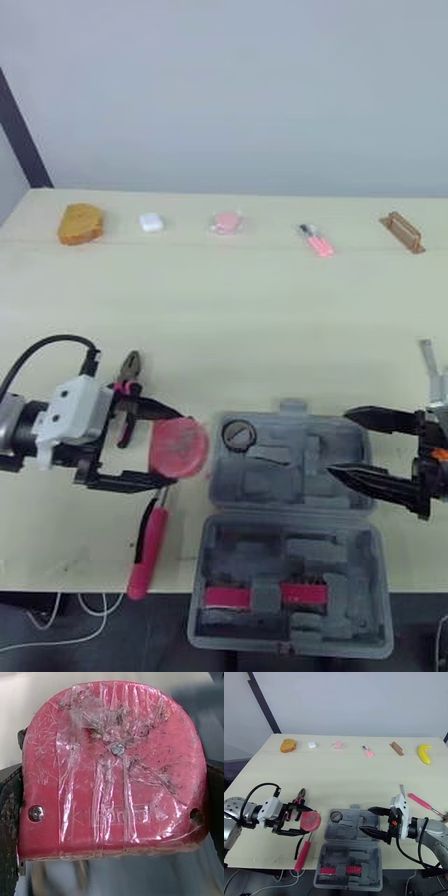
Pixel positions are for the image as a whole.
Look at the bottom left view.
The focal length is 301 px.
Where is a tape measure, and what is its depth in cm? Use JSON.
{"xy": [112, 766], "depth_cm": 8.9}
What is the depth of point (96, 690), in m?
0.10
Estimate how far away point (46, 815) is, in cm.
8.4
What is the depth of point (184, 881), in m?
0.18
